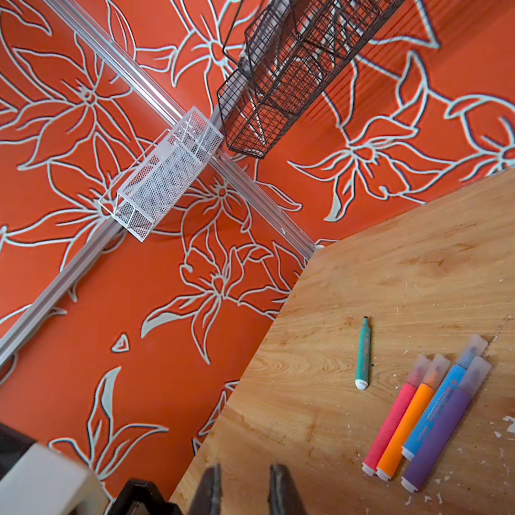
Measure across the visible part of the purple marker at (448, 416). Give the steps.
Physical span ≈ 13.4 cm
Edge pixels: (407, 490), (482, 359)
Span in pixels = √((482 − 407)² + (490 − 359)²) = 151 px
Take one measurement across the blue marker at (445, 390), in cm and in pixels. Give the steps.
Physical span ≈ 13.5 cm
Edge pixels: (403, 455), (481, 337)
Span in pixels = √((481 − 403)² + (455 − 337)²) = 141 px
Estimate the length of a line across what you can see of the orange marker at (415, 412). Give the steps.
Physical span ≈ 13.4 cm
Edge pixels: (381, 478), (444, 357)
Span in pixels = √((444 − 381)² + (478 − 357)²) = 136 px
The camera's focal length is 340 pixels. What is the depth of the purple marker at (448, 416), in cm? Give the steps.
Depth = focal length × physical span / span in pixels = 340 × 13.4 / 151 = 30.2 cm
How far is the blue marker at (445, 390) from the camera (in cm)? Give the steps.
Depth = focal length × physical span / span in pixels = 340 × 13.5 / 141 = 32.6 cm
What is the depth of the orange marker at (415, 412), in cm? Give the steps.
Depth = focal length × physical span / span in pixels = 340 × 13.4 / 136 = 33.5 cm
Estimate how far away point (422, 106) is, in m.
0.522
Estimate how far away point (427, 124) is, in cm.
53.7
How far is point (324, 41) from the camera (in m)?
0.523
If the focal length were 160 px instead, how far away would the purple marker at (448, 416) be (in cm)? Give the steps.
Depth = focal length × physical span / span in pixels = 160 × 13.4 / 151 = 14.2 cm
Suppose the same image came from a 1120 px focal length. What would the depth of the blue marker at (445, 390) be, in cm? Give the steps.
Depth = focal length × physical span / span in pixels = 1120 × 13.5 / 141 = 107.2 cm
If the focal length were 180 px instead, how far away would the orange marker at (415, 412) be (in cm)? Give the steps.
Depth = focal length × physical span / span in pixels = 180 × 13.4 / 136 = 17.7 cm
